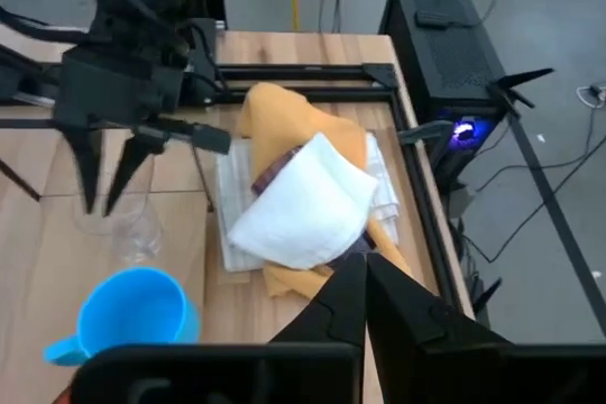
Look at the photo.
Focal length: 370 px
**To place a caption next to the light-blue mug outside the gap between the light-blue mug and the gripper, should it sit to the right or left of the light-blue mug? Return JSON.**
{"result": "left"}

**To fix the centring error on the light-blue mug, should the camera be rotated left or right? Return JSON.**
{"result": "left"}

